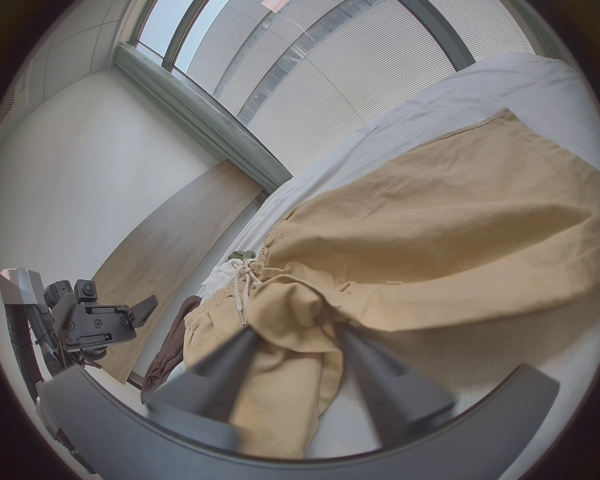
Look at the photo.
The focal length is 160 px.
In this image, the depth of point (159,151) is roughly 84.2 cm.
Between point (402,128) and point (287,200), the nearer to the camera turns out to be point (402,128).
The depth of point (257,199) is 124.7 cm.
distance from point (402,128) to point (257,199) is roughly 111.6 cm
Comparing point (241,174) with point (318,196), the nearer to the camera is point (318,196).
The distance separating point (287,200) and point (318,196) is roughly 30.5 cm.
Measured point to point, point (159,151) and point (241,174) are 66.1 cm apart.
